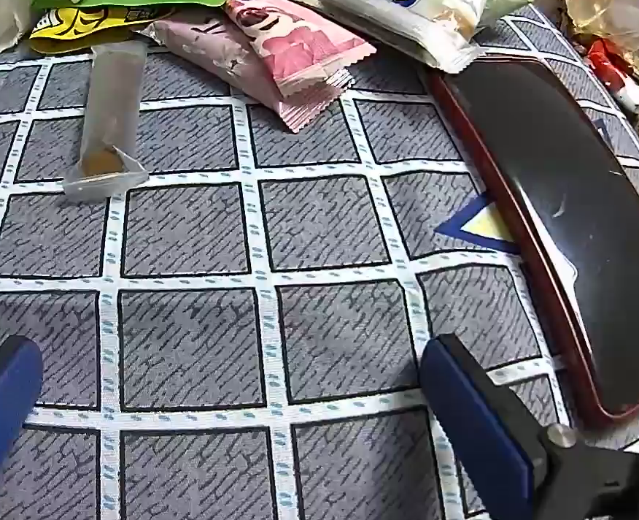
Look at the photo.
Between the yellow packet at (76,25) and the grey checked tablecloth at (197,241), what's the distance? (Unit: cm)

11.9 cm

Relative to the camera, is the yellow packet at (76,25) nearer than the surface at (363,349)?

nope

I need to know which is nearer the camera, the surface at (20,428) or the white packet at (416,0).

the surface at (20,428)

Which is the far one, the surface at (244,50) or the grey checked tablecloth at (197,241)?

the surface at (244,50)

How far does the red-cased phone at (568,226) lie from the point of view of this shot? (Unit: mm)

128 mm

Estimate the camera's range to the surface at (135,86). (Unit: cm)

13.9 cm

